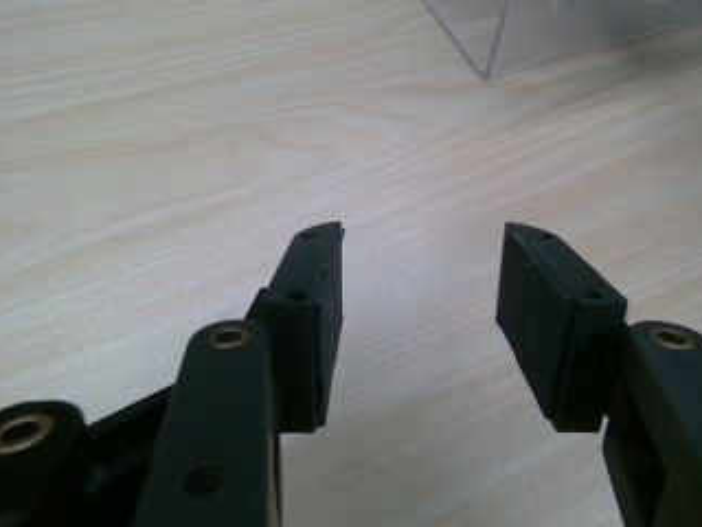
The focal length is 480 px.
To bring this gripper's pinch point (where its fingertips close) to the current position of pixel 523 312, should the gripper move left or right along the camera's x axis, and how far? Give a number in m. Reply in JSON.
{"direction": "right", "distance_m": 0.022}

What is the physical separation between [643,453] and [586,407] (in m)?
0.015

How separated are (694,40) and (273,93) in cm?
20.7

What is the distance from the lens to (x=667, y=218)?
0.566 feet

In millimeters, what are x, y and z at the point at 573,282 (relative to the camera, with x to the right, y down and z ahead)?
(39, 3, 80)

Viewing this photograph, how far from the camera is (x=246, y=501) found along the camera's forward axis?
0.049 metres

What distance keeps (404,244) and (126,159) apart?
109 millimetres

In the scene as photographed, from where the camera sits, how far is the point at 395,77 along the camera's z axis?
0.206 m

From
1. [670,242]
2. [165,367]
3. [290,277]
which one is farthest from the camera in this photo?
[670,242]

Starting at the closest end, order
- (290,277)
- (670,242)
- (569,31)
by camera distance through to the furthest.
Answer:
(290,277), (670,242), (569,31)

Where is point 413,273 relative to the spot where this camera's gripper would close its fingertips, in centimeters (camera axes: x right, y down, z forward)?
(0.8, 0.8, 5.5)

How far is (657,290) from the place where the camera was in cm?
15.8

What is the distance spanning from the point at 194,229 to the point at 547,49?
0.166 meters

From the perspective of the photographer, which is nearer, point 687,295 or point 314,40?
point 687,295

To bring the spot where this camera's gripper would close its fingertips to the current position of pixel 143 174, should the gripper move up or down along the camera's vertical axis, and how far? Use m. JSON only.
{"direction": "up", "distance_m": 0.028}

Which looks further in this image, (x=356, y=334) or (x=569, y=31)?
(x=569, y=31)

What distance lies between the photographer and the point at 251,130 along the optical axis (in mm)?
191

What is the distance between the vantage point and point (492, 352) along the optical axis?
0.148m

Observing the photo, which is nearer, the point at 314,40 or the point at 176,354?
the point at 176,354

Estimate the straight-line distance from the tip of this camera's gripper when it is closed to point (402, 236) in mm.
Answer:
62

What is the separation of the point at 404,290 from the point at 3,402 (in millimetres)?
121

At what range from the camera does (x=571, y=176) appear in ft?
0.596

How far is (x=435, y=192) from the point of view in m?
0.178

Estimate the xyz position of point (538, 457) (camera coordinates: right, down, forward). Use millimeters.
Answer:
(54, 56, 133)

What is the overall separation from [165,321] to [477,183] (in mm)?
120

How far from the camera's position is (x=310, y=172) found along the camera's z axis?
182 mm

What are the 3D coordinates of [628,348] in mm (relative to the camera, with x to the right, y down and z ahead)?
(43, 13, 71)
